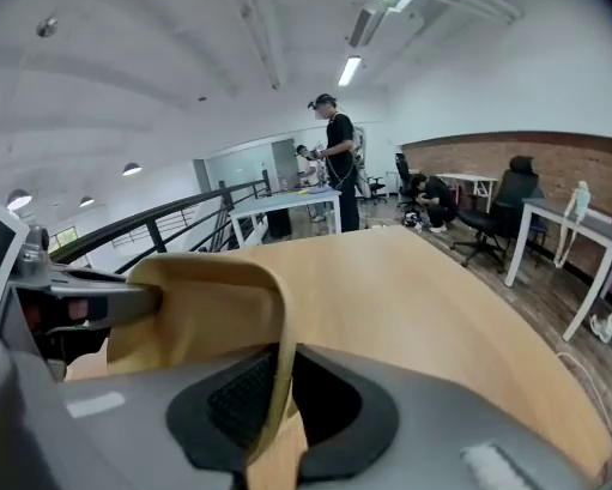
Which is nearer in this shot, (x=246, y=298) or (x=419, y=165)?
(x=246, y=298)

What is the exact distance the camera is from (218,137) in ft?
13.474

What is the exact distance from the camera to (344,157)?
1767 millimetres

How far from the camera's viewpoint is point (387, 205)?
12.661 ft

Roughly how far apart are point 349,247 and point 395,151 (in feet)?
17.032

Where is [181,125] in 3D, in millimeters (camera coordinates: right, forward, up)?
(-3256, 3727, 3305)

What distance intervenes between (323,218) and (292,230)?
2.616 ft

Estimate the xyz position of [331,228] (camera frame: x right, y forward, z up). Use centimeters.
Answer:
(37.0, 264.3, 24.6)

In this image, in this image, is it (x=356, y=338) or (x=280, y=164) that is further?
(x=280, y=164)

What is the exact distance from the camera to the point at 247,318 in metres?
0.119

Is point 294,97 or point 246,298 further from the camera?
point 294,97

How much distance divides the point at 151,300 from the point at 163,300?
14 millimetres

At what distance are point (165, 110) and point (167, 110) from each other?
0.124 ft

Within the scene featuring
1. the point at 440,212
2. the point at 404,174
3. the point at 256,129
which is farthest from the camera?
the point at 256,129

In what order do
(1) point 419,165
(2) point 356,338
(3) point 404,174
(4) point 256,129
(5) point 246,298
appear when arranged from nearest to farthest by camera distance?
(5) point 246,298 < (2) point 356,338 < (3) point 404,174 < (1) point 419,165 < (4) point 256,129

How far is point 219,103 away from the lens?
12.065 feet

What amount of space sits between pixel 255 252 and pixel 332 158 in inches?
62.66

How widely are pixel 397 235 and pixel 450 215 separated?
2.234m

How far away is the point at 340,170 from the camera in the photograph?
1.821m

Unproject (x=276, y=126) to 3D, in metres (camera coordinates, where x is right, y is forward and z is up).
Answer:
(-0.715, 4.170, 3.065)

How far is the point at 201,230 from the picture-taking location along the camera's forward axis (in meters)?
3.798

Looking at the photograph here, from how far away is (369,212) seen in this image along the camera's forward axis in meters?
3.574

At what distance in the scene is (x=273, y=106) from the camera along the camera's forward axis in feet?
12.815
